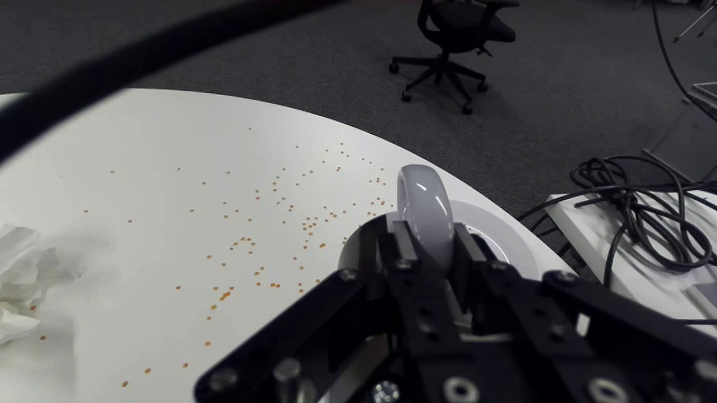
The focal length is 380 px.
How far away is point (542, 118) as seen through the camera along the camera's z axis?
2.417 metres

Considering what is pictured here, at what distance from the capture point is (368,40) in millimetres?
2965

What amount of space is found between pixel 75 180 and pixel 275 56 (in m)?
2.241

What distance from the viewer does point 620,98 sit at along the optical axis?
2.825m

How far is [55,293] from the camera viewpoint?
0.374 m

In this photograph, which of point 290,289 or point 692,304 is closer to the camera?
point 290,289

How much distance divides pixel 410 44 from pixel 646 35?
301.0cm

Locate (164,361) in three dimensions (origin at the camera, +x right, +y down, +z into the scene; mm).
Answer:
(-168, 144, 343)

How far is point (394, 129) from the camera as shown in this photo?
2.091m

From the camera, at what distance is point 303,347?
0.092m

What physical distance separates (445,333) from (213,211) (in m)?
0.440

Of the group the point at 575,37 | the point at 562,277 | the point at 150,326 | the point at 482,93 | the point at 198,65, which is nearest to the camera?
the point at 562,277

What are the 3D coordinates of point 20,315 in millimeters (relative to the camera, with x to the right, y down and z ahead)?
(-287, 100, 332)

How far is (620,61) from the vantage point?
11.191 ft

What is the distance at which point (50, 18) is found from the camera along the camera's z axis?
2.426m

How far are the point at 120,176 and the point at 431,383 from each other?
541 millimetres

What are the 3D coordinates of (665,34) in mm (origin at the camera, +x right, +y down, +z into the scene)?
(3416, -1823, 4193)

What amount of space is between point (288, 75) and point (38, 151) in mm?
1981

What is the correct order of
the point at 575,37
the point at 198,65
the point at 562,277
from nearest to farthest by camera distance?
the point at 562,277, the point at 198,65, the point at 575,37

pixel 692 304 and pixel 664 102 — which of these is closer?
pixel 692 304

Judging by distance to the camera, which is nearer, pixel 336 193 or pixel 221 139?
pixel 336 193

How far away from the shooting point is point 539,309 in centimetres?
9.7

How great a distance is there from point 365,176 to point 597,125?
247.6 centimetres
